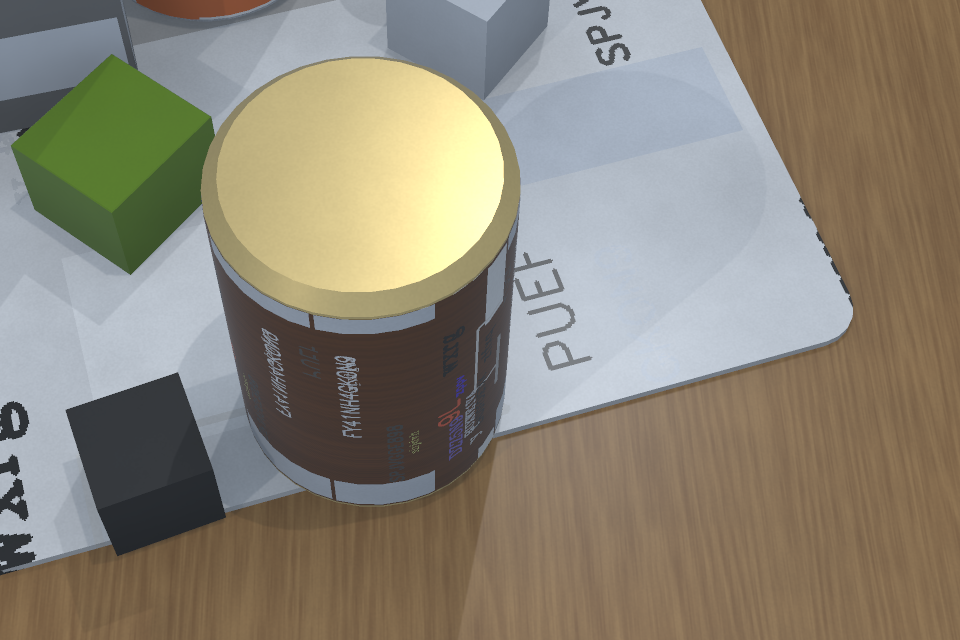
Tell which is farther away: the cube at (146, 463) or the can at (366, 273).
Answer: cube
Camera-to-block at (117, 162) range? I need it in metres. A rough figure will do.
Answer: 0.47
What's the camera-distance offset of pixel (433, 35) beyond pixel (368, 353)? I need it in metres. A rough figure will do.
Answer: 0.14
closer to camera: pixel (541, 520) or pixel (763, 83)?
Answer: pixel (541, 520)
How far off is pixel (133, 516) from whoever took this picture? I need it in metres. A rough figure will do.
Answer: 0.43
